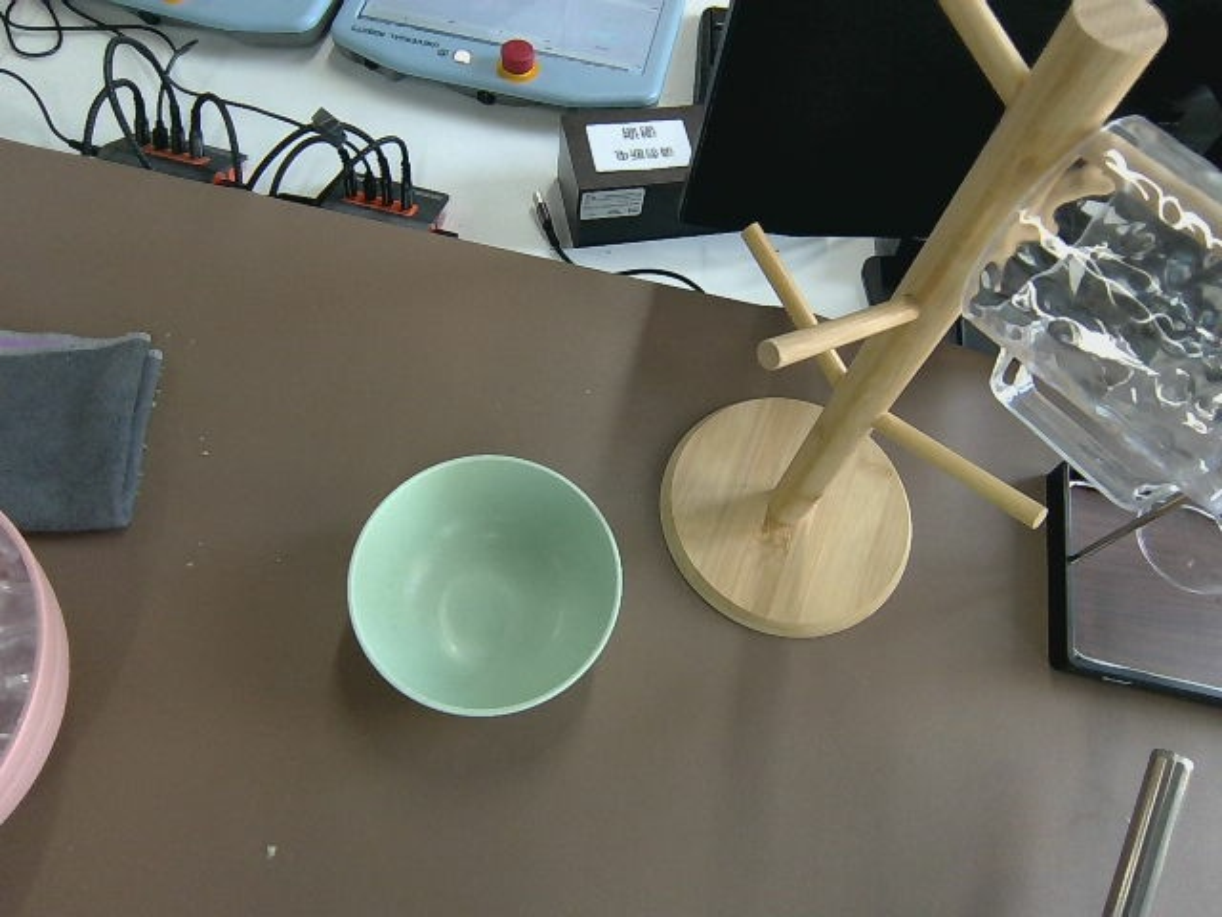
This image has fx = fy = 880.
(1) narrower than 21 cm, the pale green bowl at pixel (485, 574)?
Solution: yep
